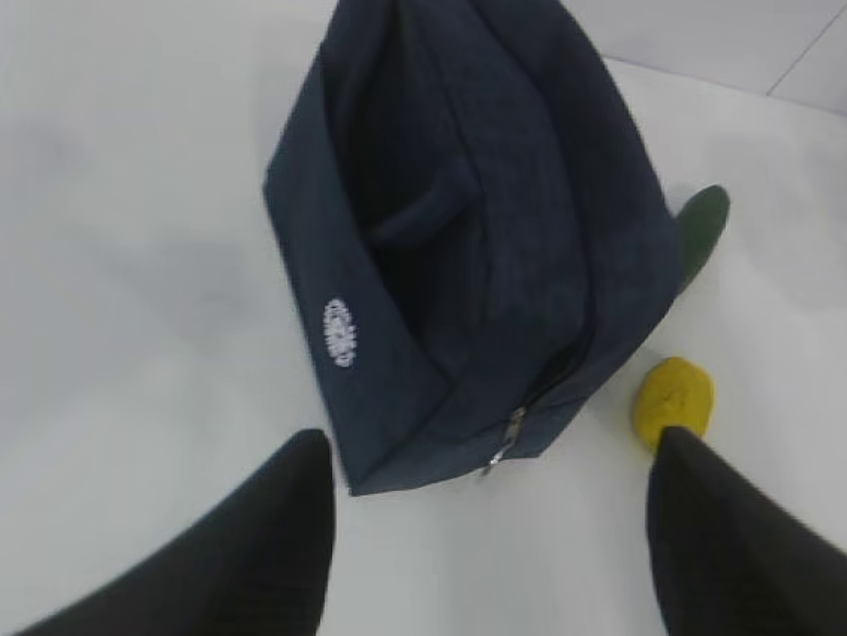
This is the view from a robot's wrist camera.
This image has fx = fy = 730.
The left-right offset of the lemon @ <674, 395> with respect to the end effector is 5 in to the right.
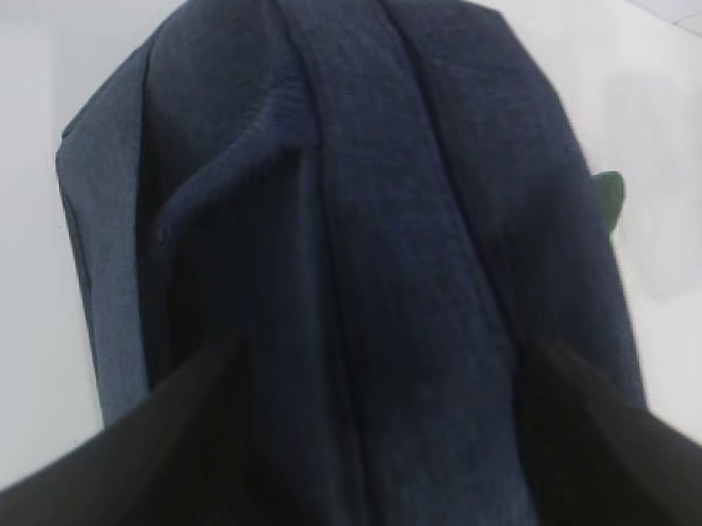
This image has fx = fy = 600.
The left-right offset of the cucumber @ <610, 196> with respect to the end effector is 7 in to the right.
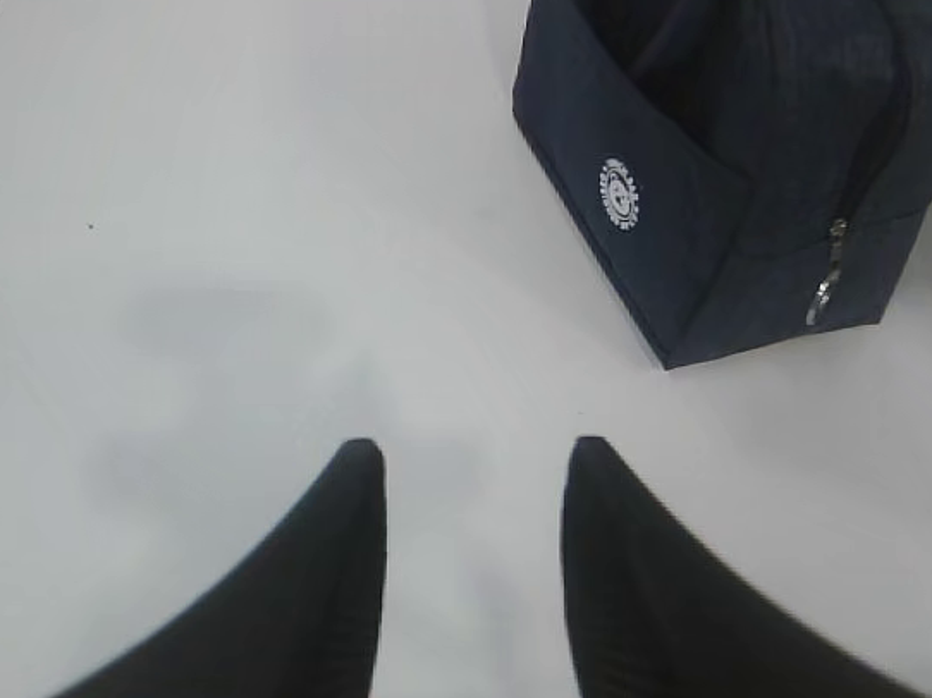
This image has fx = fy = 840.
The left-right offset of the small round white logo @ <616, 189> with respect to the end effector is 3 in to the right.
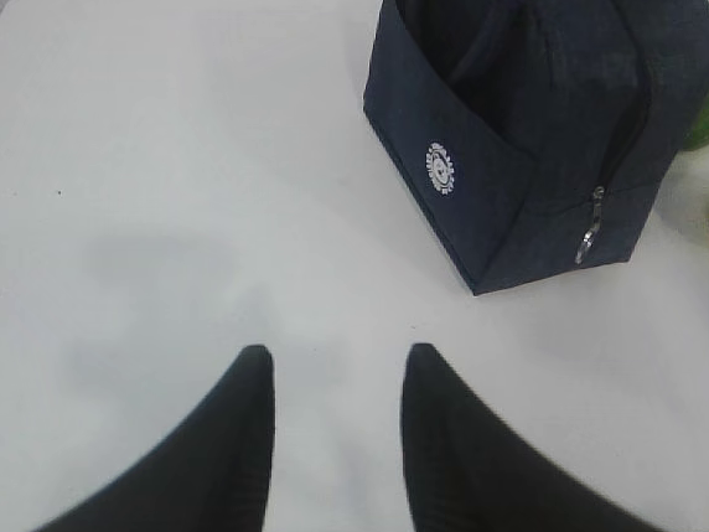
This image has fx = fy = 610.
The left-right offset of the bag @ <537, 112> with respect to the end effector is 4 in to the right.
